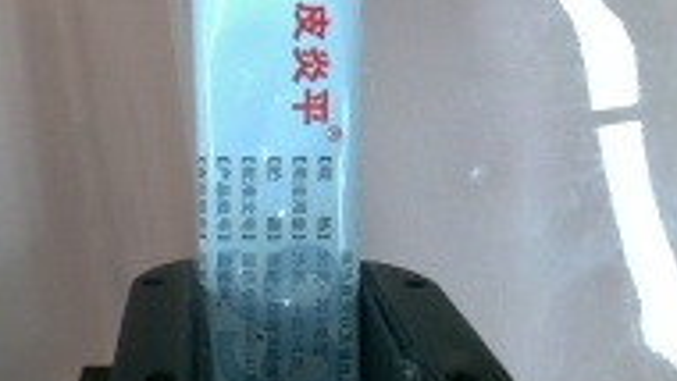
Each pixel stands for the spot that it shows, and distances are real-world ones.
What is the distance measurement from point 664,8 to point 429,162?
0.063 m

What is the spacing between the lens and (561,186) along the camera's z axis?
20.5cm

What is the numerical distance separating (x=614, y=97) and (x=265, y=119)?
131 millimetres

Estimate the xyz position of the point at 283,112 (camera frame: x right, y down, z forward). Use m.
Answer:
(-0.007, -0.009, 0.095)

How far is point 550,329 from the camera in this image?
0.207m

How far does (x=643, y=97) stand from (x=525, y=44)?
0.099 feet

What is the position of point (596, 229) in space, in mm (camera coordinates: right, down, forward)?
(63, 10, 205)

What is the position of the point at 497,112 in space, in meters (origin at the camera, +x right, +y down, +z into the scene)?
(0.038, -0.019, 0.205)

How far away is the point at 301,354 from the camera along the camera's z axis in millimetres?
97

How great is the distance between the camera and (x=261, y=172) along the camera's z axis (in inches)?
3.75

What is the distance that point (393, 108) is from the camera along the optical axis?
20.6 cm

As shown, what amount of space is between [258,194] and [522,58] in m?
0.126

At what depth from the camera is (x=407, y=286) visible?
0.106 meters

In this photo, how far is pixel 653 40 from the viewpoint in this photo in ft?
0.659

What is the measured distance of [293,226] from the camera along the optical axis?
9.6 centimetres

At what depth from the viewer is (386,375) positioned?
87mm
